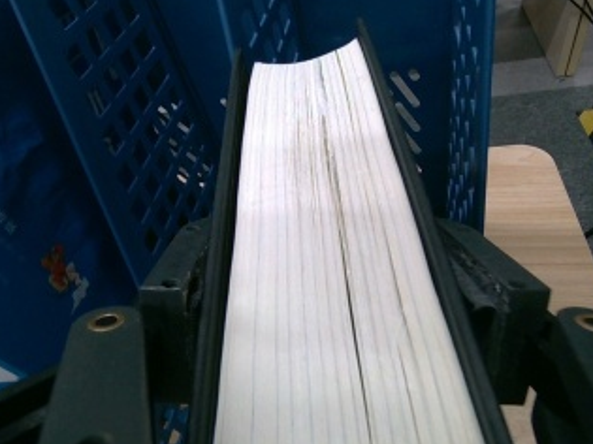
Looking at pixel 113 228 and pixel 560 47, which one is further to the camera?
pixel 560 47

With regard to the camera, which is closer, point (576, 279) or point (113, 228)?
point (113, 228)

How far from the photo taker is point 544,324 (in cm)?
7.0

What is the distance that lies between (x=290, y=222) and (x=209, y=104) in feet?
0.706

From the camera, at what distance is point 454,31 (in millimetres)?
200

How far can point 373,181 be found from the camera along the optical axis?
0.091 m

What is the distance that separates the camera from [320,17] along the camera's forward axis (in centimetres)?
22.1

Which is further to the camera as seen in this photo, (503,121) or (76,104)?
(503,121)

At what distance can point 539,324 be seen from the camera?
0.229ft

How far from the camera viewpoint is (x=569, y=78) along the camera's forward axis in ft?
4.389

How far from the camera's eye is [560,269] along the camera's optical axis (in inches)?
11.30

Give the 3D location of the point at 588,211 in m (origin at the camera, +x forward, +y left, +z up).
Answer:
(1.013, -0.716, 0.025)

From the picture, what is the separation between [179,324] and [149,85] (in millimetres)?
193

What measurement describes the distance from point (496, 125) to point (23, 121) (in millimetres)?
1361

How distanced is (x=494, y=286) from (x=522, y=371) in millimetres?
15

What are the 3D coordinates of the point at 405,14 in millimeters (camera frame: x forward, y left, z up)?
(215, -57, 110)

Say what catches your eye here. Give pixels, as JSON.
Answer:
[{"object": "book", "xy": [322, 277]}]

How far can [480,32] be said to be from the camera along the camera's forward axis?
0.431ft
